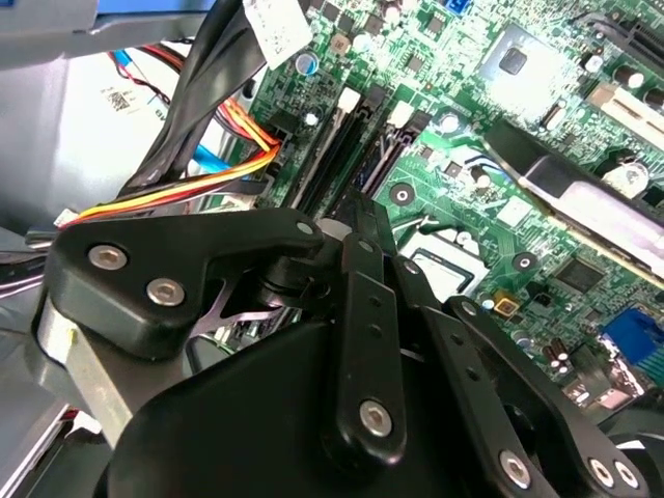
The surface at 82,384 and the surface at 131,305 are 2 centimeters apart.
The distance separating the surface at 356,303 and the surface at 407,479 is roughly 4 centimeters.
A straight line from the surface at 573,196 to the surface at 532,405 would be 6 centimeters long.
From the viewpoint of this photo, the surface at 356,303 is 9 centimeters away.
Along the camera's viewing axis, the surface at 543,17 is 16 centimeters out.
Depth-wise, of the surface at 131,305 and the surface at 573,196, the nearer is the surface at 131,305.
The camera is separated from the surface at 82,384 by 7 centimeters.
